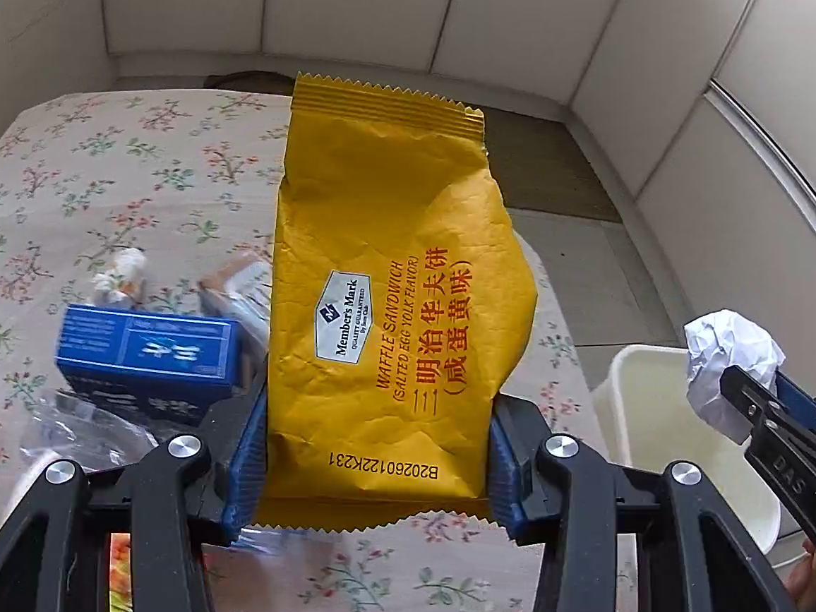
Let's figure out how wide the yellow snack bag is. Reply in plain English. roughly 0.064 m
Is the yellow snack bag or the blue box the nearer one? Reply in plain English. the yellow snack bag
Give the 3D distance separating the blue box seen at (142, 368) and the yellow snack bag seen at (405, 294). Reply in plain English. Straight line: 0.163 m.
